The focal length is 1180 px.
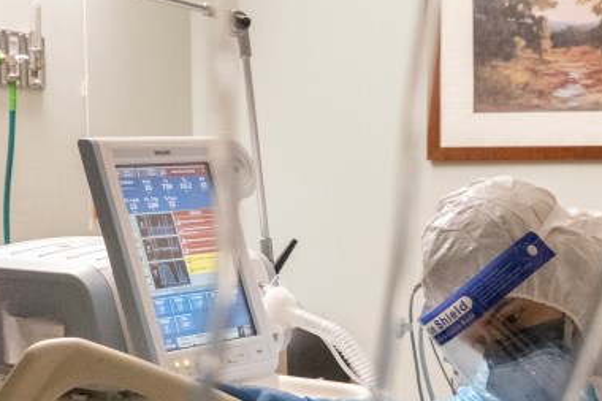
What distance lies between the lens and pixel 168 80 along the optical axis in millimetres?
3715

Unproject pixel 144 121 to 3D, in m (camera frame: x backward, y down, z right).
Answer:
(-3.54, -0.23, -0.47)

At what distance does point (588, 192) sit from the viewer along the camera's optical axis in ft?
11.7

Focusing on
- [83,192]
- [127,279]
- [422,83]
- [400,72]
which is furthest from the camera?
[400,72]

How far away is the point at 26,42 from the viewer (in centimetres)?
271

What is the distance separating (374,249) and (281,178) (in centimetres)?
38

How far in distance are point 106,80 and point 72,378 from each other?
1.60 m

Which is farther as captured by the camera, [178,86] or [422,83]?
[178,86]

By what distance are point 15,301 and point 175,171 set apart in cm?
36

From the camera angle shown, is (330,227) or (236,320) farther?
(330,227)

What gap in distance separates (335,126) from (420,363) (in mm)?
1799

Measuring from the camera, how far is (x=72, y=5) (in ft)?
9.71

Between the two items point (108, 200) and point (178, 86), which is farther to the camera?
point (178, 86)

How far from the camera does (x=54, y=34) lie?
9.44ft

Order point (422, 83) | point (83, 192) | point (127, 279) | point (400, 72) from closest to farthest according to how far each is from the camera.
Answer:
point (422, 83) < point (127, 279) < point (83, 192) < point (400, 72)

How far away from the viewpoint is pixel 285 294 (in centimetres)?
239

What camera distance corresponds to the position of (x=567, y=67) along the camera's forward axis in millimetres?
3552

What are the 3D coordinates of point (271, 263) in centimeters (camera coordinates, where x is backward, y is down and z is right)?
(-262, 14, -7)

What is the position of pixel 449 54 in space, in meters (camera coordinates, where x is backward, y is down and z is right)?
(-3.62, -0.44, 0.45)

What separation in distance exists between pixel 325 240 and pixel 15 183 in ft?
4.25

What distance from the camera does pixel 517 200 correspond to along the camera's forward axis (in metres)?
1.61

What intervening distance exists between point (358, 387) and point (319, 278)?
1.24 metres

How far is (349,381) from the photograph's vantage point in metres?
3.40
